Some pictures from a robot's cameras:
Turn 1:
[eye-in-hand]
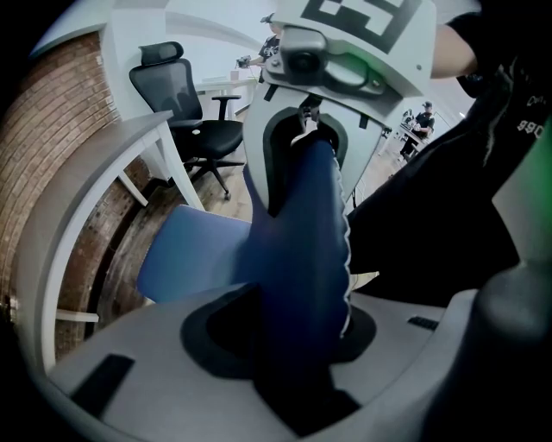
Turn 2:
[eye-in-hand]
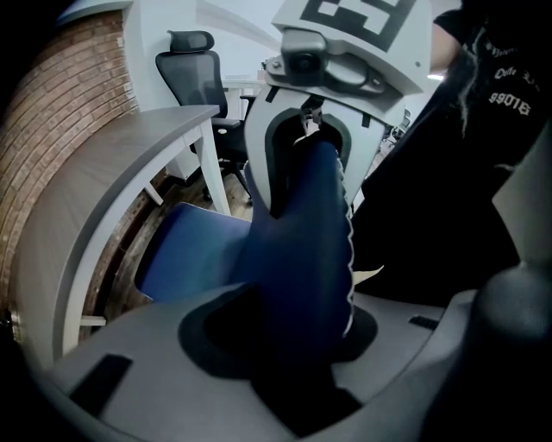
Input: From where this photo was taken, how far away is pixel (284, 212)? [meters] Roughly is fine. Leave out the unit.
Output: 0.12
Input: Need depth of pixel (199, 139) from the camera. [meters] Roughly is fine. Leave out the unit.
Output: 0.32
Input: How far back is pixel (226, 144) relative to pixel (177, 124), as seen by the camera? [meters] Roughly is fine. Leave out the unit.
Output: 0.47
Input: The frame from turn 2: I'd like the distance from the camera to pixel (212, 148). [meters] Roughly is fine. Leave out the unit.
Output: 0.37
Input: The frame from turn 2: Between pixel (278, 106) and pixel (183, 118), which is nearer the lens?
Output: pixel (278, 106)
